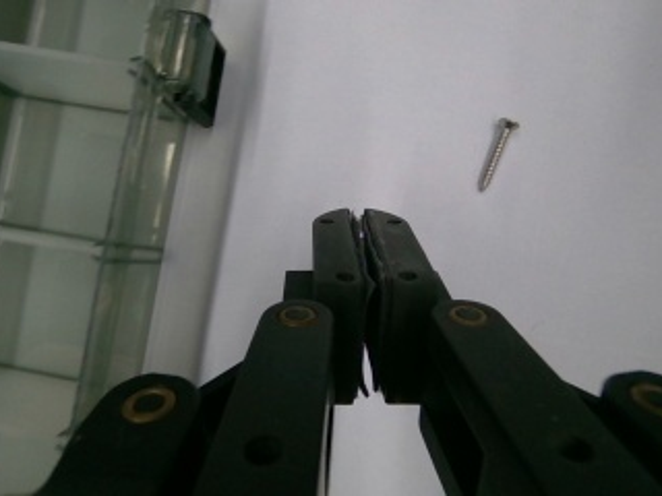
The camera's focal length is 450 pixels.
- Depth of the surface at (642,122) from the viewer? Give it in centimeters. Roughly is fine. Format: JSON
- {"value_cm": 15}
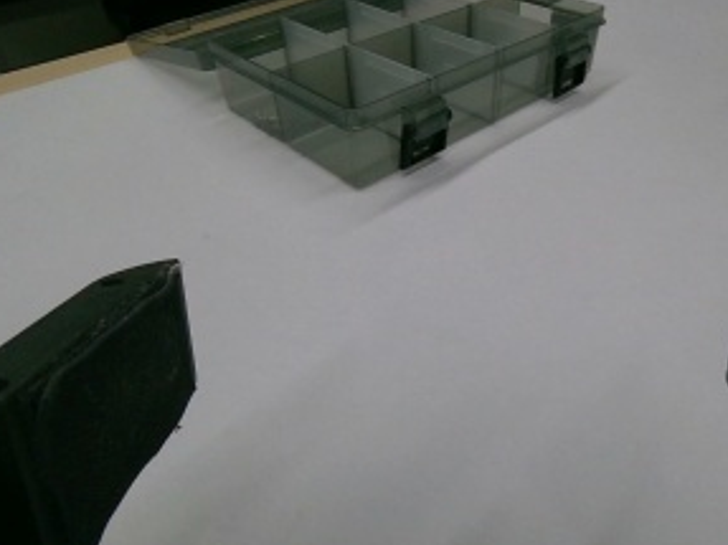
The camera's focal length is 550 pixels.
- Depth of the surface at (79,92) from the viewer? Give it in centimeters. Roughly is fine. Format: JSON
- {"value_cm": 37}
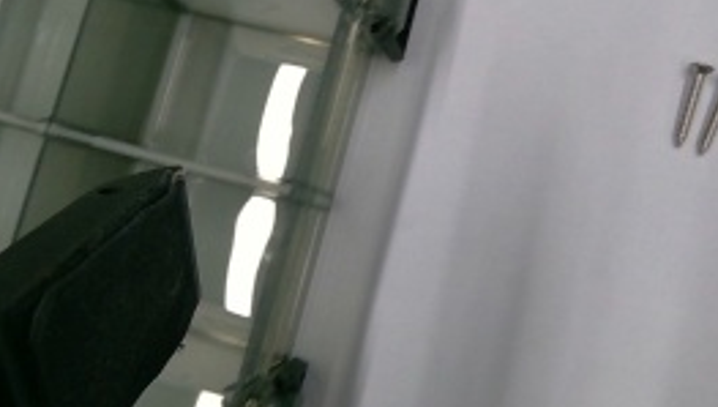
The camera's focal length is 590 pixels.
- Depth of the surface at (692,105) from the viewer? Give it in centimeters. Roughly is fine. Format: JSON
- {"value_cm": 16}
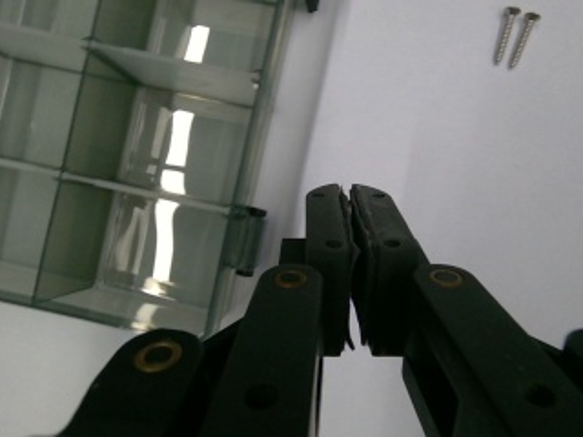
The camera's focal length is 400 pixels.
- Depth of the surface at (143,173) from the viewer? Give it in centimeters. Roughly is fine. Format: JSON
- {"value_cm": 19}
